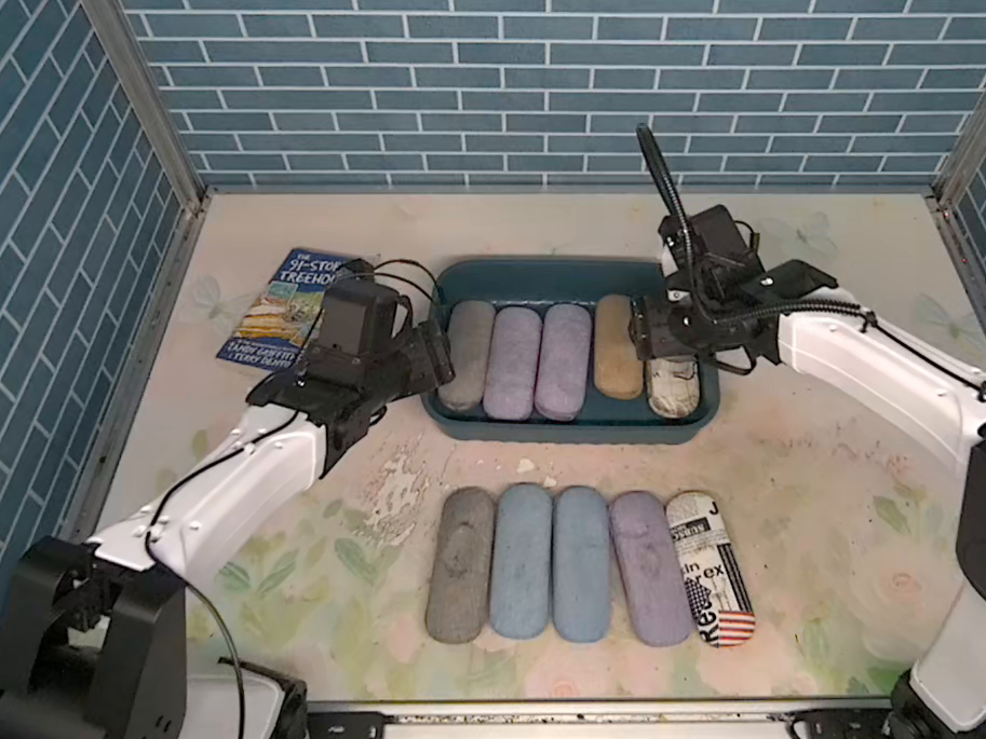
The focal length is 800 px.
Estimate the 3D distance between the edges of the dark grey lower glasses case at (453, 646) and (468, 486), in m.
0.16
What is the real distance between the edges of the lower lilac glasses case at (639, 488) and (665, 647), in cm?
16.3
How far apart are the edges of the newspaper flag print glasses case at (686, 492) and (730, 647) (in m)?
0.16
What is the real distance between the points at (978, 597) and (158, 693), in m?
0.50
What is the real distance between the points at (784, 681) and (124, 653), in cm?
64.0
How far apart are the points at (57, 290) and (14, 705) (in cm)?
60.4
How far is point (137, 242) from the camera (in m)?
1.12
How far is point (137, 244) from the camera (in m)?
1.12
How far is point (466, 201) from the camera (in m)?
1.27
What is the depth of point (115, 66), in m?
1.06
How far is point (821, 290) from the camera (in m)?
0.64
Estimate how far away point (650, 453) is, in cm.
96.4
